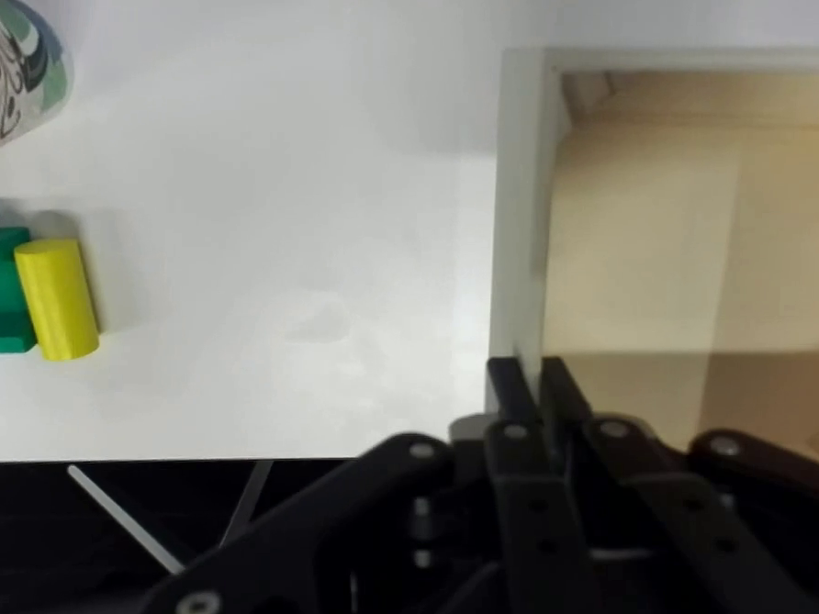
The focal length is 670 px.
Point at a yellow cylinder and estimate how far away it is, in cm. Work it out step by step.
Location: (49, 261)
Edge pixels: (44, 239), (71, 359)
Size in the image = √((71 - 44)² + (359 - 239)²) = 123 px
Physical size ≈ 6.4 cm
Depth = focal length × physical size / size in the image = 670 × 6.4 / 123 = 34.9 cm
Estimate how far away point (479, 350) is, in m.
0.380
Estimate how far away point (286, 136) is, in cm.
33.5
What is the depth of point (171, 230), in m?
0.357
